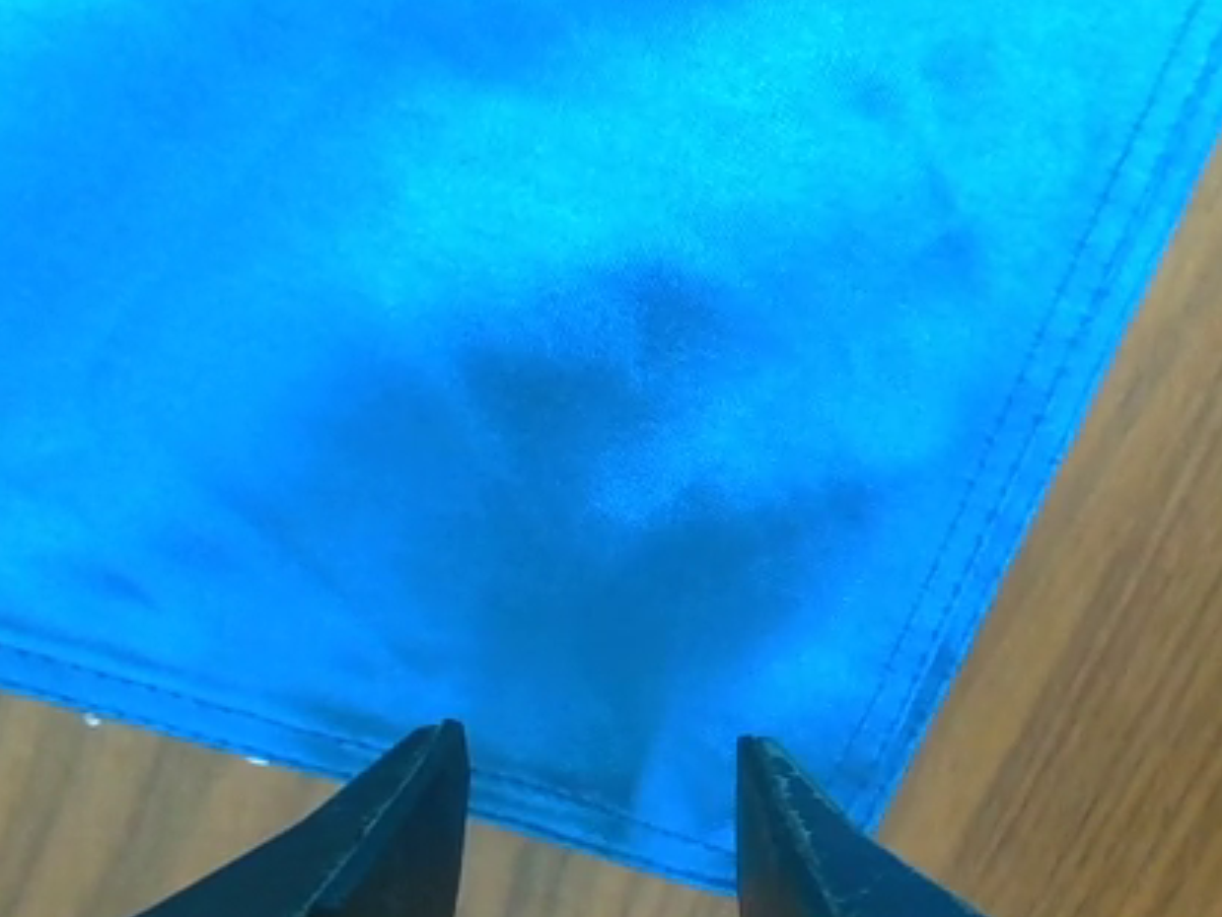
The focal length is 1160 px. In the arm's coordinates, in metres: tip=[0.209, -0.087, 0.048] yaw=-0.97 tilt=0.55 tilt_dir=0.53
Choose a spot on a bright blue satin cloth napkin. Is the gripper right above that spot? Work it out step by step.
Bright blue satin cloth napkin: pixel (303, 306)
Spot straight below the gripper: (596, 659)
Error right in the image ≈ -0.040 m
Error up in the image ≈ 0.054 m
Image right, in the arm's axes = (cos(yaw), sin(yaw)) = (cos(-0.97), sin(-0.97)) = (0.565, -0.825)
Image up, in the arm's axes = (-sin(yaw), cos(yaw)) = (0.825, 0.565)
Move = error right * image right + error up * image up = -0.040 * (0.565, -0.825) + 0.054 * (0.825, 0.565) = (0.022, 0.064) m
New position = tip + move = (0.209, -0.087) + (0.022, 0.064) = (0.231, -0.023) m
Length of the move = sqrt(0.022^2 + 0.064^2) = 0.068 m
Lined up (within 0.02 m)? 0.068 >= 0.02, so no
